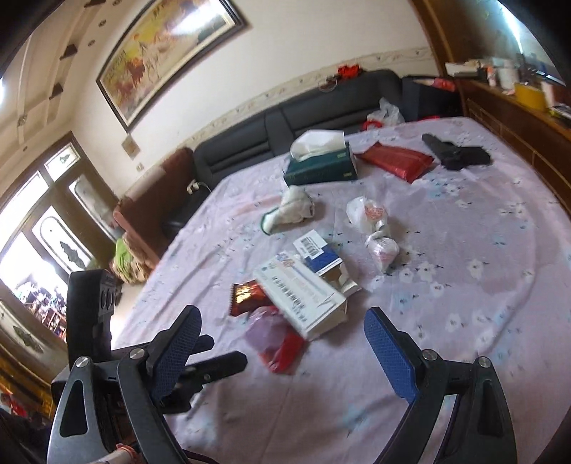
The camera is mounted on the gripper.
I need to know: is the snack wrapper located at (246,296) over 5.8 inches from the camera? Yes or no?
yes
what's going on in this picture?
a black robot gripper is reaching over a pale table with a small pile of packages and a few other items scattered around it, in a room with a dark padded seat behind.
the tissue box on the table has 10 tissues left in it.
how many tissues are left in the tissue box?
10 tissues
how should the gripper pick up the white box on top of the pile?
gently, by its sides, without crushing it
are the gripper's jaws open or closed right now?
the jaws are open.
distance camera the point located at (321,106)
47 inches
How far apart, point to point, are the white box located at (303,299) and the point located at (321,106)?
55 inches
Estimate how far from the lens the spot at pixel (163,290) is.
17 inches
